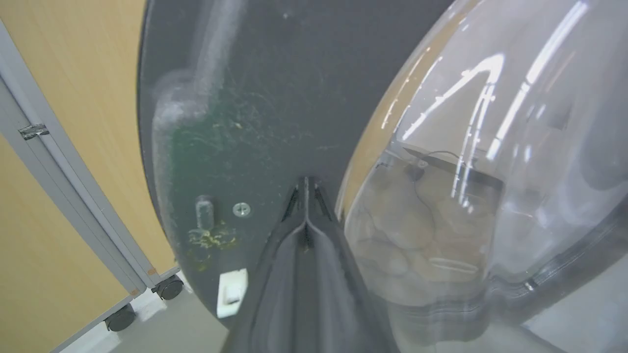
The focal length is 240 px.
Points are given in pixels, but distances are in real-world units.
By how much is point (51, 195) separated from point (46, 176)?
1.30 inches

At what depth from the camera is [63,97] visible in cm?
29.5

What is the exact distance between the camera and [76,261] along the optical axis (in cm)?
39.5

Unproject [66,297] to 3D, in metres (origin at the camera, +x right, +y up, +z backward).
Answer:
(-0.445, -0.232, -0.411)

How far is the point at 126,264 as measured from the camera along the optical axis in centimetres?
44.7

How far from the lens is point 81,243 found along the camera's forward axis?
38.8 cm

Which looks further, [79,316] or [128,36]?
[79,316]

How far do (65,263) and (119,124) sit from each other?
267 mm

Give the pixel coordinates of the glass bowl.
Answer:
(490,172)

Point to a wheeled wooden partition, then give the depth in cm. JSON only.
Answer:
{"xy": [59, 147], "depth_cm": 31.7}

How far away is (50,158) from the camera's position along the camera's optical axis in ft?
1.039

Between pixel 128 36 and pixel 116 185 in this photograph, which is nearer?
pixel 128 36

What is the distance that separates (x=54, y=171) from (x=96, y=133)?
0.271 ft

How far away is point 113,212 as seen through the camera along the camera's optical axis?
0.392m

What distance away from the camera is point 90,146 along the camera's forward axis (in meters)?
0.334

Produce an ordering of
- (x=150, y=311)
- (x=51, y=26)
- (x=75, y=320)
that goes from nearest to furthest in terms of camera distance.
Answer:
(x=51, y=26) → (x=75, y=320) → (x=150, y=311)

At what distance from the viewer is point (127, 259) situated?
44.4 cm

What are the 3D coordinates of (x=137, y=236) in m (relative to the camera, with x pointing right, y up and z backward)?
(-0.318, -0.120, -0.432)

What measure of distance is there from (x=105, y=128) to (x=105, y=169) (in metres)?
0.066
